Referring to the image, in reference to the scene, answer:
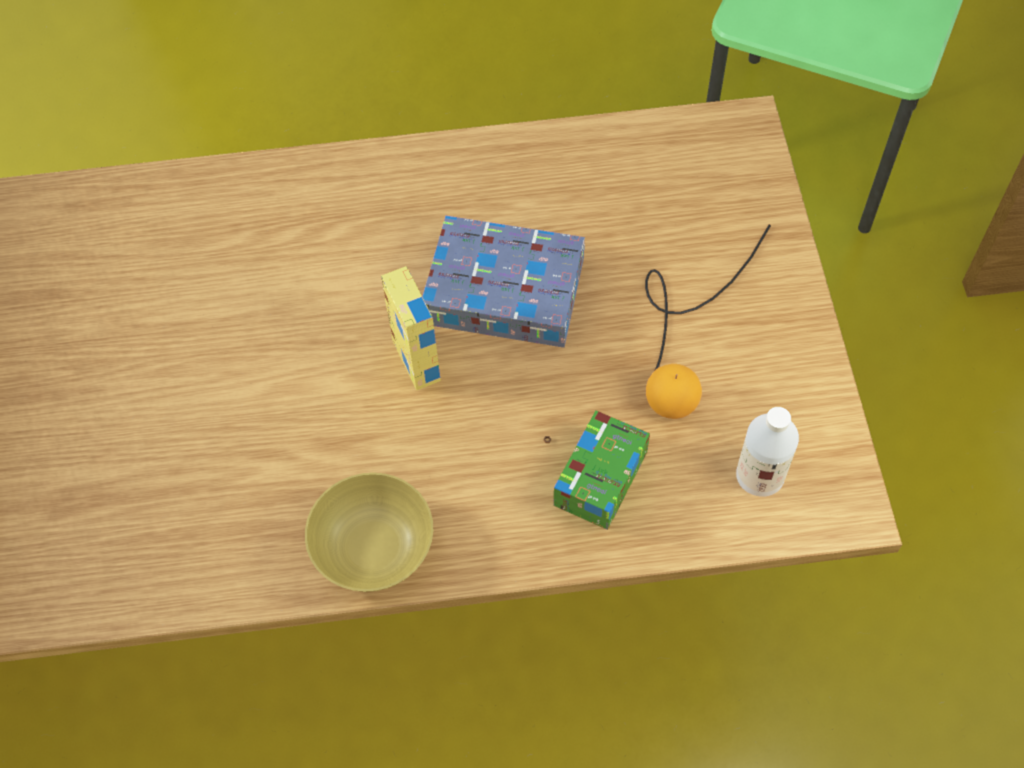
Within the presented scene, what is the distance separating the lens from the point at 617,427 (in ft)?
6.118

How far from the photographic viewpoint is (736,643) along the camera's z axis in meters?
2.504

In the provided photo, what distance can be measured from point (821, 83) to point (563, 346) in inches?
59.03

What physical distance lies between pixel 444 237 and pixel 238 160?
40.2cm

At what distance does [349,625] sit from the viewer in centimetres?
253.6

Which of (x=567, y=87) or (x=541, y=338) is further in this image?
(x=567, y=87)

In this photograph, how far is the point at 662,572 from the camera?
1.822m

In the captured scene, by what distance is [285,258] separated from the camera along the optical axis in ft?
6.858

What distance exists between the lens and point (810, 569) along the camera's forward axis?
2.574 m

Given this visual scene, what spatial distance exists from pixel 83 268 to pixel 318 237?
365mm

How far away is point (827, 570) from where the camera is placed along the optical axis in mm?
2572

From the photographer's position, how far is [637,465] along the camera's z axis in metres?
1.870

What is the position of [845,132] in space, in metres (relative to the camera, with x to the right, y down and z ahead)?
(0.768, -0.579, 3.103)

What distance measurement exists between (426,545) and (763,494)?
1.548 feet

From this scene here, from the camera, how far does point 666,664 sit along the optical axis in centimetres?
248.7

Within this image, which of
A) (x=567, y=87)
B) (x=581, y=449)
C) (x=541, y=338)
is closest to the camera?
(x=581, y=449)

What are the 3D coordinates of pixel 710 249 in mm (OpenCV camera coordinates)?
(307, -208, 2084)

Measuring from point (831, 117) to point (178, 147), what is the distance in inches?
59.61

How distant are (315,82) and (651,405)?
164.1 centimetres

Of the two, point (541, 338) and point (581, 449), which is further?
point (541, 338)

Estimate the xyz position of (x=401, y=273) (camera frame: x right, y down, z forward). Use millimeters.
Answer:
(-153, -153, 1861)

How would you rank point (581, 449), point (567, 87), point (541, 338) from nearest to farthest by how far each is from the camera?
point (581, 449)
point (541, 338)
point (567, 87)

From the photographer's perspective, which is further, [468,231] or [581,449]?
[468,231]
